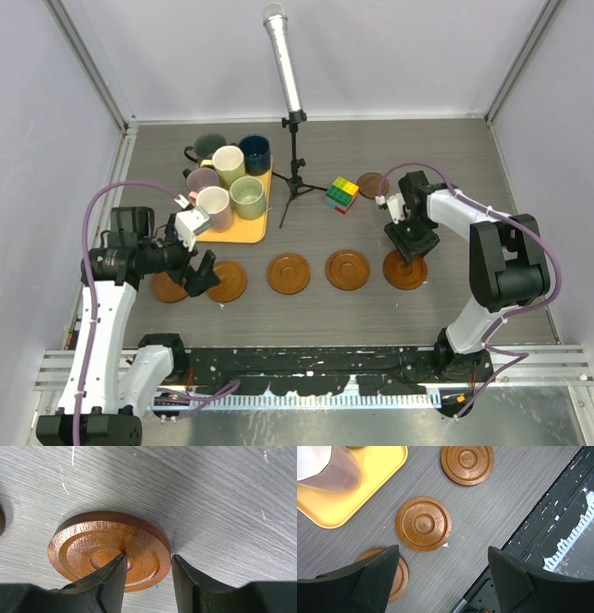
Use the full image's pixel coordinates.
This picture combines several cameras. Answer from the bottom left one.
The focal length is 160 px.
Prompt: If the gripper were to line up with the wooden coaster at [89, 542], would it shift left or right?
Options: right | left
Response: left

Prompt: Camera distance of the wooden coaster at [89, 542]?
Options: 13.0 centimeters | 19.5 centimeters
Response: 13.0 centimeters

